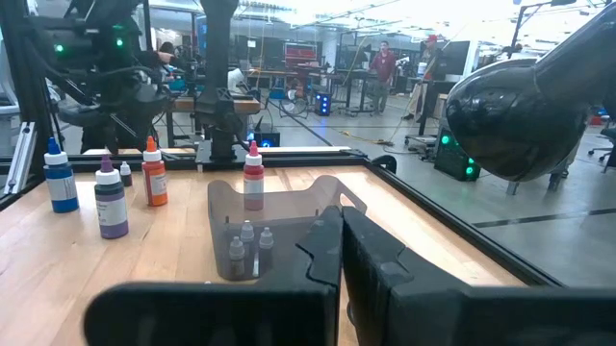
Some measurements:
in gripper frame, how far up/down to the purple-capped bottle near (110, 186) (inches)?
Go 4.4 in down.
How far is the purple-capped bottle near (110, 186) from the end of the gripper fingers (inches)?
Something like 17.0 in.
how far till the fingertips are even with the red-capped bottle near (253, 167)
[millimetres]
That'd be 406 mm.
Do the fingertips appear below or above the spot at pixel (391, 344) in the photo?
In the photo, the fingertips are above the spot at pixel (391, 344).
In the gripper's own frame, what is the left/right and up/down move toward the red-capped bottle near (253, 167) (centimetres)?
The gripper should go 10.5 cm left and 12.1 cm down.
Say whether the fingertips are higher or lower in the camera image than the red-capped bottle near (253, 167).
In the camera image, the fingertips appear lower than the red-capped bottle near (253, 167).
